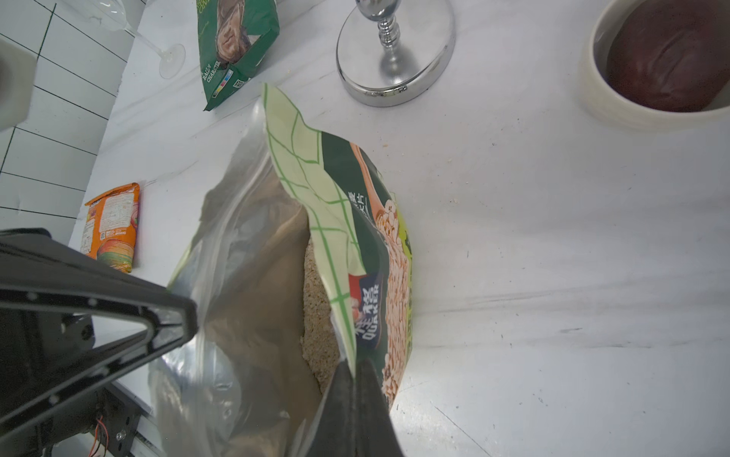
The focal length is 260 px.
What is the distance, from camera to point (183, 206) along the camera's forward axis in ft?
1.370

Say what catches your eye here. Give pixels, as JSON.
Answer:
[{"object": "cream bowl", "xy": [664, 59]}]

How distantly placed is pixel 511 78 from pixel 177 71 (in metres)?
0.565

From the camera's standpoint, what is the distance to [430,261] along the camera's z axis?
27.7cm

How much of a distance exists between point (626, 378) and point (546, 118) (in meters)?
0.228

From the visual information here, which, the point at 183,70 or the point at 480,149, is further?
the point at 183,70

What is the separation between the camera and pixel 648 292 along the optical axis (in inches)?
8.44

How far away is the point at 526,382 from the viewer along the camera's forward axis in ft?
0.762

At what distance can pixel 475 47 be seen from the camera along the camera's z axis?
29.8 cm

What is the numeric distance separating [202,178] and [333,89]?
24.8 cm

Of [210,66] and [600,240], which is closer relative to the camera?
[600,240]

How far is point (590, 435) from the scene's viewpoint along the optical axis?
0.213 meters

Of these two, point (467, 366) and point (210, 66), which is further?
point (210, 66)

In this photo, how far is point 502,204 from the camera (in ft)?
0.861

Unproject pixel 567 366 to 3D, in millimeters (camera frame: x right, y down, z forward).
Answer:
(187, 113, 225)

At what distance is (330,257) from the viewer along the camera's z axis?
0.085 meters

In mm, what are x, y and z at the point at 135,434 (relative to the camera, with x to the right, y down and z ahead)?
(-316, 275, 365)

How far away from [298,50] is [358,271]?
1.335 ft
